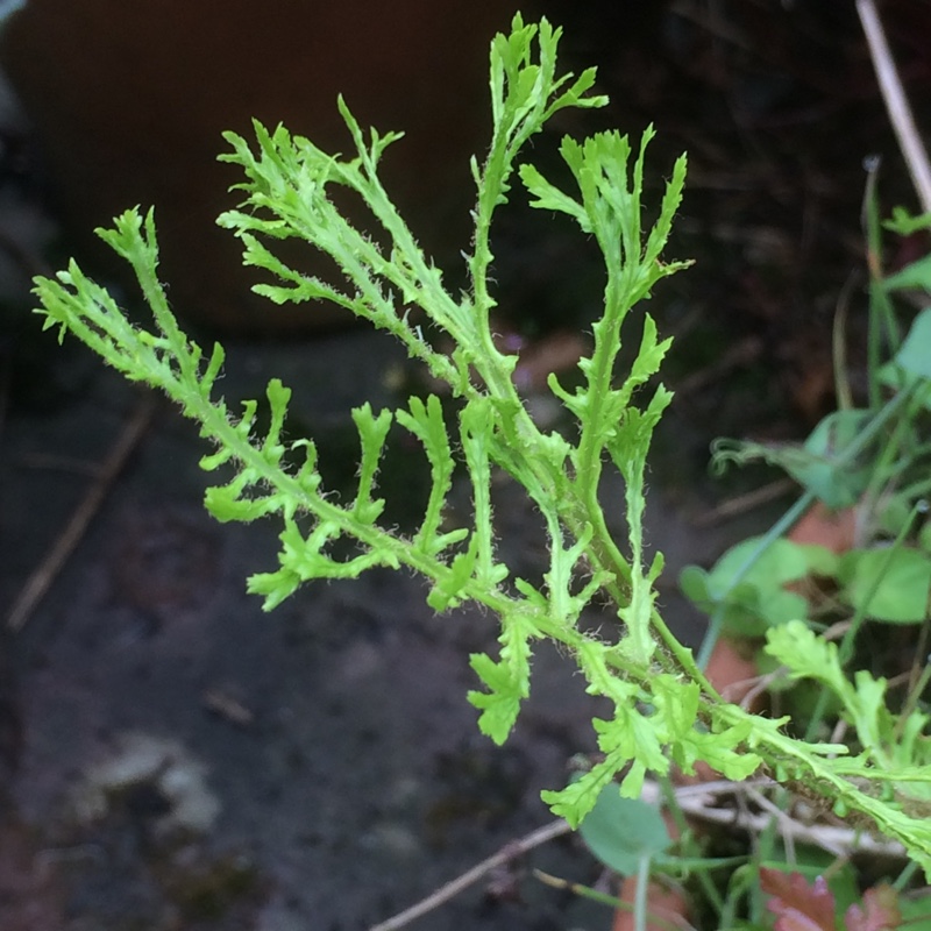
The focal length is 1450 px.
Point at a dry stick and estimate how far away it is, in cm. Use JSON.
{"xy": [82, 516], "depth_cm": 36.8}
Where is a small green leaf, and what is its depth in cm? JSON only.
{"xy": [623, 831], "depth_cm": 26.0}
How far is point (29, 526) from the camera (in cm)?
36.9
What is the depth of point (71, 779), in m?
0.344
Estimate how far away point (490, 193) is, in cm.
20.7
